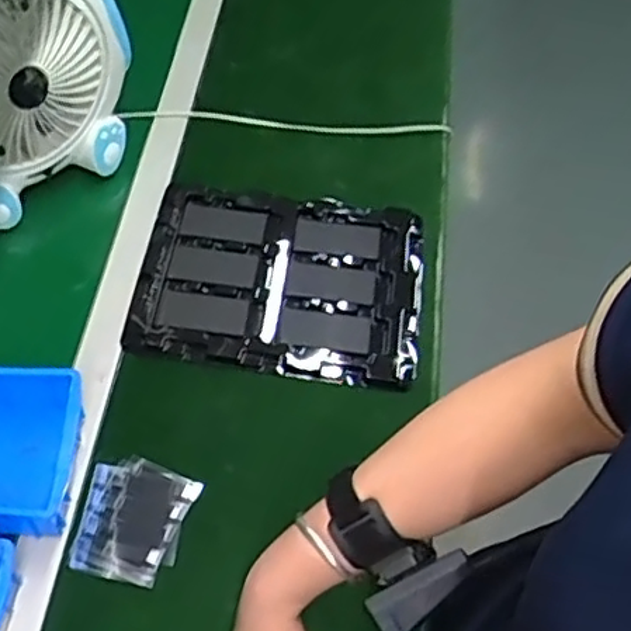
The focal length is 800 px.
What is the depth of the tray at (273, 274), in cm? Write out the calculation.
Edge pixels: (141, 266), (422, 303)
Real size ≈ 30.0 cm
Size in the image = √((422 - 141)² + (303 - 266)²) = 283 px
Depth = focal length · real size / size in the image = 800 · 30.0 / 283 = 84.8 cm
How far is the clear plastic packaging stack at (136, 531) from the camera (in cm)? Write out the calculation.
Edge pixels: (150, 461), (114, 581)
Real size ≈ 10.8 cm
Size in the image = √((150 - 114)² + (581 - 461)²) = 125 px
Depth = focal length · real size / size in the image = 800 · 10.8 / 125 = 69.1 cm
